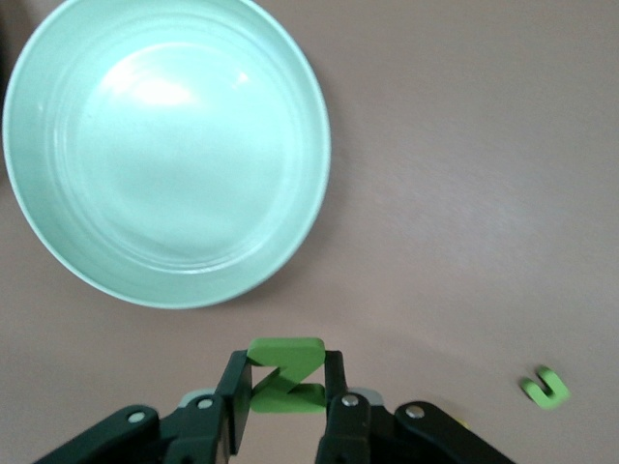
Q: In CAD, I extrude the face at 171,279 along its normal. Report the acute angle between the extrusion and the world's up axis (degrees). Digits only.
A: 35
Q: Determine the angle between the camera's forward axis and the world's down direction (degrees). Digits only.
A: 8
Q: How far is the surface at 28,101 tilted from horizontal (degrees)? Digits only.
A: 48
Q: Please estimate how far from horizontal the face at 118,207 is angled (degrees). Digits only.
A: 3
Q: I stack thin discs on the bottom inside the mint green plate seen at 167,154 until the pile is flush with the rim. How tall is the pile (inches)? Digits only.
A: 0.9
